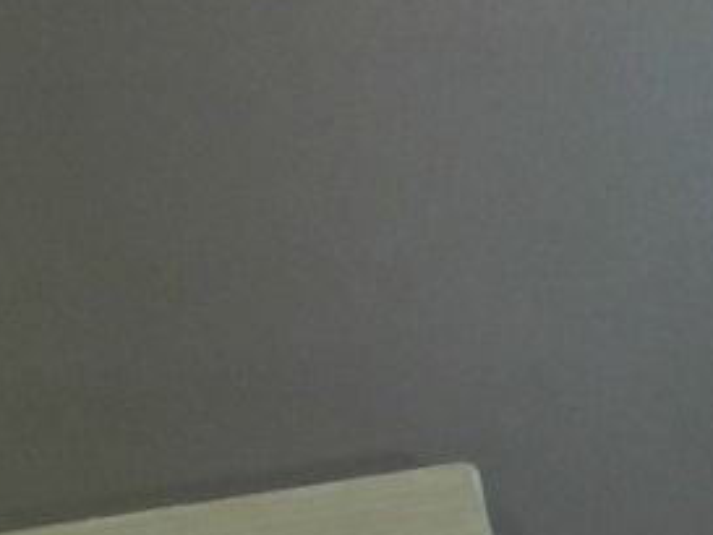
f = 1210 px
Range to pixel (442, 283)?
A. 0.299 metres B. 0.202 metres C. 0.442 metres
A
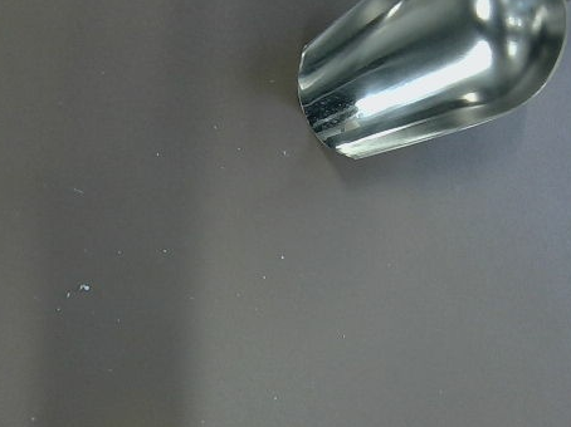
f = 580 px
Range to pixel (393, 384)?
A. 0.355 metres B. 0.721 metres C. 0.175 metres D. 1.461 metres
A
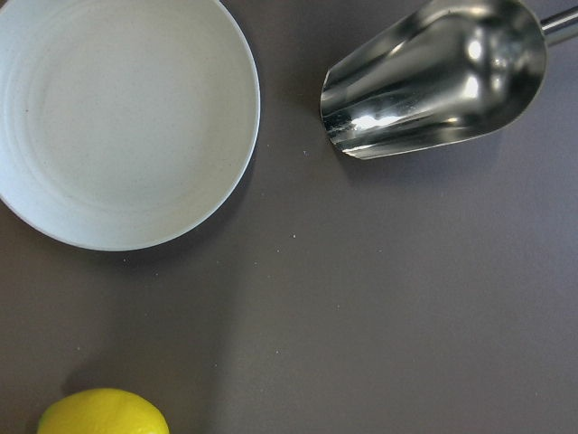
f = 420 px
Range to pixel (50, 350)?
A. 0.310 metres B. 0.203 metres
A
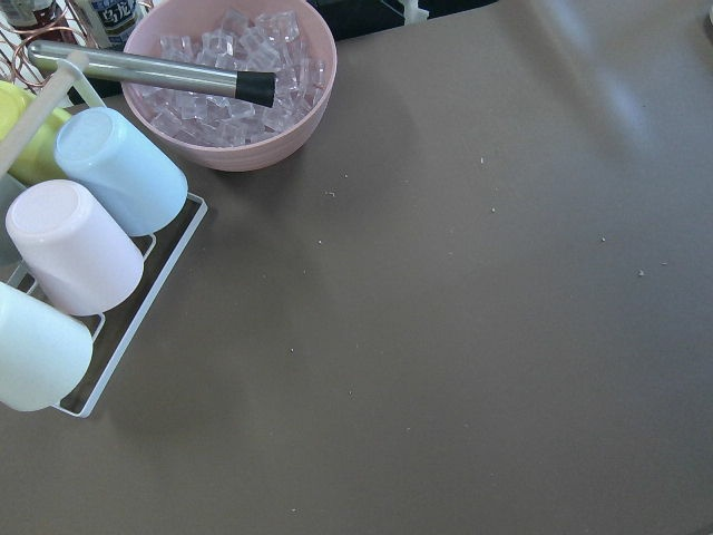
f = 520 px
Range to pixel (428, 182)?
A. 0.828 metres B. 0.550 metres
B
